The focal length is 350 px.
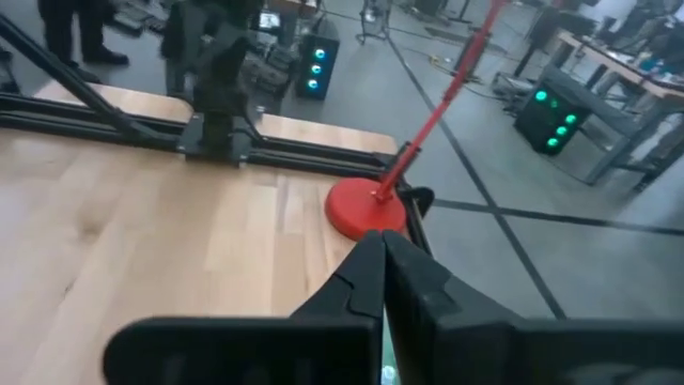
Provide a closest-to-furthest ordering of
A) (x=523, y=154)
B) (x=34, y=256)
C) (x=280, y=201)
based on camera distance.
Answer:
1. (x=34, y=256)
2. (x=280, y=201)
3. (x=523, y=154)

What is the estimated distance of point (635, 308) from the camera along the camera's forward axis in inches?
75.36

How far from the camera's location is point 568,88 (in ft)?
9.92

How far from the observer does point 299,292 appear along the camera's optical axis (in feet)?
1.60

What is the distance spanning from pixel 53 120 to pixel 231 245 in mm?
398

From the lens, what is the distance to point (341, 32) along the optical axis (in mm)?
4367

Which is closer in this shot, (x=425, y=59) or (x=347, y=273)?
(x=347, y=273)

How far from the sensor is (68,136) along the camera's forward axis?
0.60 meters

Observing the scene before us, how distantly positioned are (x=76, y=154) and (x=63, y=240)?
0.19 m

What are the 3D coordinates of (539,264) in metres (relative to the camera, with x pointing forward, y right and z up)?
(1.998, 1.154, -0.419)

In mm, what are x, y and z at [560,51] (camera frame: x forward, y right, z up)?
(3440, 2207, 1404)

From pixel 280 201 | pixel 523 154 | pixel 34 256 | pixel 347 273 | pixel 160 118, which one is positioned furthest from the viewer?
pixel 523 154

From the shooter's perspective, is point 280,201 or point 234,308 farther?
point 280,201

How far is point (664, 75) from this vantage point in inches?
101.58

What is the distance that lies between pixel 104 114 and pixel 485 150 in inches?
113.75

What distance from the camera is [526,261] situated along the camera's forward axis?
1984mm

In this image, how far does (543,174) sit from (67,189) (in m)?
3.17

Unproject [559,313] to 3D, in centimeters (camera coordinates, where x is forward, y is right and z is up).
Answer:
(174.5, 111.3, -61.6)

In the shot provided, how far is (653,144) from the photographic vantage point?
122.89 inches

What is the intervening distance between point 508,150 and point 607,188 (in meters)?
0.90

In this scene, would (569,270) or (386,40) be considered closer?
(569,270)

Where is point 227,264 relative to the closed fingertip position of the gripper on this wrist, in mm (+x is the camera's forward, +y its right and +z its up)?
(383, -171, -84)

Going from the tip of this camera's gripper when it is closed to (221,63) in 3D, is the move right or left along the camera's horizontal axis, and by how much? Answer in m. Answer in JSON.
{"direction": "left", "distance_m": 0.127}

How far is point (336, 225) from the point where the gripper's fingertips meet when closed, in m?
0.49

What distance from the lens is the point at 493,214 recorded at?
2.26m

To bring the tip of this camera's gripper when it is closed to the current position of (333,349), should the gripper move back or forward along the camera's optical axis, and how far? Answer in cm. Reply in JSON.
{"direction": "back", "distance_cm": 7.4}

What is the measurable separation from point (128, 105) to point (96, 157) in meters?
0.17
